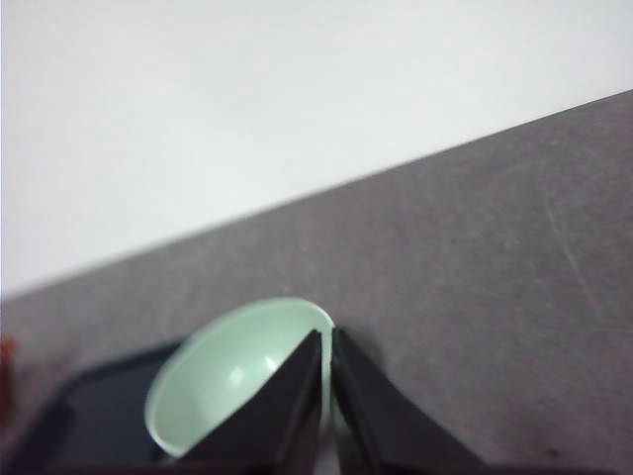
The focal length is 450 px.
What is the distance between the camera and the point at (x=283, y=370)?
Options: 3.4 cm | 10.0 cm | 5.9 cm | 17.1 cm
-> 10.0 cm
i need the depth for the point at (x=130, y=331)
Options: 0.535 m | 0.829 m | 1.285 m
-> 0.535 m
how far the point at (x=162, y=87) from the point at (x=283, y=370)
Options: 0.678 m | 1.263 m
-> 0.678 m
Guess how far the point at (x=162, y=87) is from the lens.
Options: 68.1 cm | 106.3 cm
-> 68.1 cm
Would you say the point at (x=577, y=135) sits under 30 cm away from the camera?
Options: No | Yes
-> No
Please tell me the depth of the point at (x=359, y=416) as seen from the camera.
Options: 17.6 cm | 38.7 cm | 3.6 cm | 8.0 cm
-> 8.0 cm
